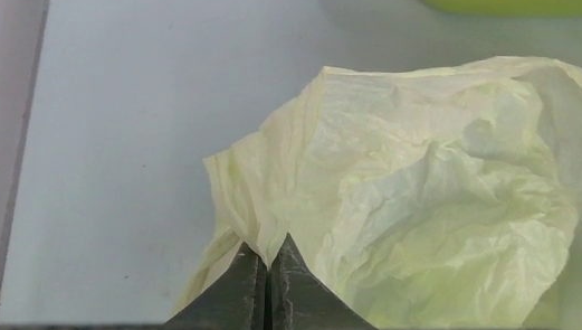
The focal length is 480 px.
checking depth order, pixel x=387, y=69 or pixel x=317, y=327 nearer the camera? Tell me briefly. Pixel x=317, y=327.
Quick one: depth of pixel x=167, y=277? A rough figure will do. Tell me briefly. 41 cm from the camera.
Which object lies further away from the lens, pixel x=475, y=28 or pixel x=98, y=68? Tell me briefly. The more distant is pixel x=98, y=68.
So how far away from us is pixel x=522, y=54 in this picture? A rough figure will do. Tell me briefly. About 43 cm from the camera.
Depth of pixel x=488, y=248 from the viewer? A rough figure will do. Tell me briefly. Somewhere near 28 cm.
